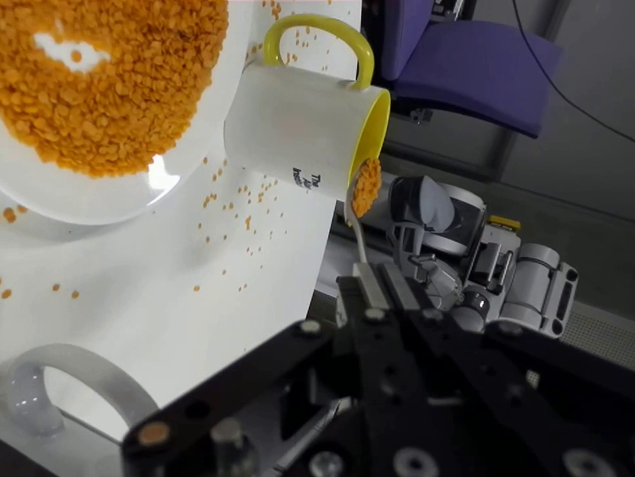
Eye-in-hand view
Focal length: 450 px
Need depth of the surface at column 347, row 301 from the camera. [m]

Close to 0.141 meters.

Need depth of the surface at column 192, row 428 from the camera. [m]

Close to 0.084 meters.

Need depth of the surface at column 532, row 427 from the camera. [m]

Close to 0.081 meters.

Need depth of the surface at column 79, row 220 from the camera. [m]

Close to 0.184 meters.

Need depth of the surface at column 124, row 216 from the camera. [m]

Close to 0.211 meters.

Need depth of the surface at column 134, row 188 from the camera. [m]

Close to 0.221 meters.

